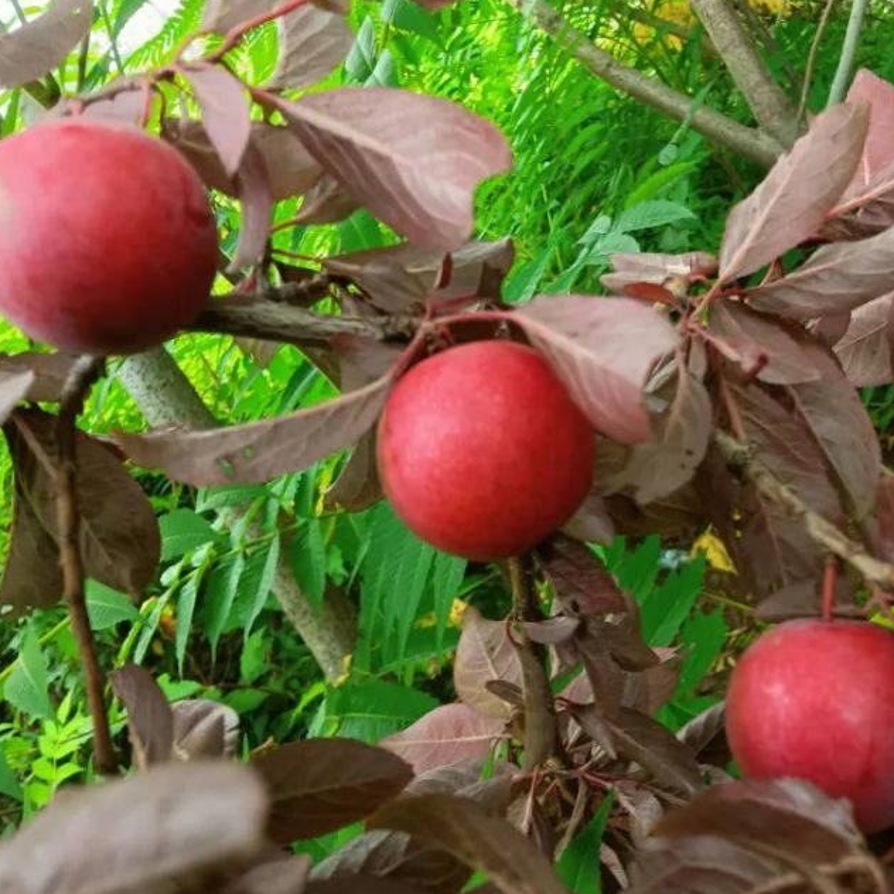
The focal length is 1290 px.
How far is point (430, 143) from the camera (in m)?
0.214
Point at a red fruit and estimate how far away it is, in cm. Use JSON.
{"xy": [91, 235], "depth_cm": 19.8}
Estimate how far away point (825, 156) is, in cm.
24.4
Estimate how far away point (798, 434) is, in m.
0.254
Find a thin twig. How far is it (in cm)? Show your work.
Position in the image: (77, 556)
Edges: (74, 367), (102, 774)
Span in the image = sqrt((102 - 74)**2 + (774 - 367)**2) = 408 px
True span ~ 7.2 cm
Depth = focal length * true span / span in the image = 1290 * 7.2 / 408 = 22.8 cm
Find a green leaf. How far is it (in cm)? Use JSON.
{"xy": [586, 856], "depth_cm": 29.7}
